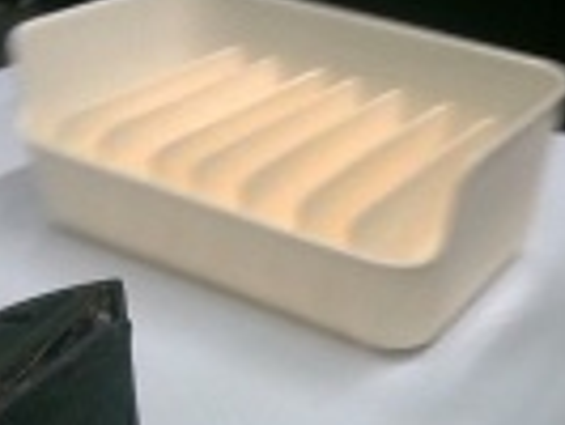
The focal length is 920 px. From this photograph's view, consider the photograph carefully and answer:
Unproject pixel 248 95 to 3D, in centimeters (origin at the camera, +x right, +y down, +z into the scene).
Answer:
(-1.5, -5.9, 48.7)

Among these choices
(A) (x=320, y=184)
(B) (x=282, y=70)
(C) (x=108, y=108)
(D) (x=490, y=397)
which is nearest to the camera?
(D) (x=490, y=397)

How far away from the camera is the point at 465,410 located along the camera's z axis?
34.9 centimetres

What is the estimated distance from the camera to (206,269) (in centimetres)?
41.9

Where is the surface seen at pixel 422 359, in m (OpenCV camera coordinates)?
(0.059, 0.061, 0.379)

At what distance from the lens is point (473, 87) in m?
0.446

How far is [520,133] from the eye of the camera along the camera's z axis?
369mm

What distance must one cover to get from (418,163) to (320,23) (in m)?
0.106

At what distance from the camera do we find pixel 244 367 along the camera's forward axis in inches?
14.85

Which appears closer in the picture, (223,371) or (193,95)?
(223,371)

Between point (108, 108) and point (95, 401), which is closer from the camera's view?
point (95, 401)

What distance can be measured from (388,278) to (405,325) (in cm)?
2.7

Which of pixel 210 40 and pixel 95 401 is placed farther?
pixel 210 40

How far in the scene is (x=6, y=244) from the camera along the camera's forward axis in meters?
0.465

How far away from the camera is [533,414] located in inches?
13.63

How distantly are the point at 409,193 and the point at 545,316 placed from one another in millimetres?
87

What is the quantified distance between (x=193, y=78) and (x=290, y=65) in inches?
2.01

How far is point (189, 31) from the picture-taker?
0.527 meters

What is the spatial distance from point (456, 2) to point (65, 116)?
0.758m

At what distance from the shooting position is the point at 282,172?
0.401m

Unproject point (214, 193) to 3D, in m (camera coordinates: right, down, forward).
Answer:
(-0.026, -0.007, 0.402)

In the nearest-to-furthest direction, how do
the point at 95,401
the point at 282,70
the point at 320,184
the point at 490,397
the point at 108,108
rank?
the point at 95,401 → the point at 490,397 → the point at 320,184 → the point at 108,108 → the point at 282,70

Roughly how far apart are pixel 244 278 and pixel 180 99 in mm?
103
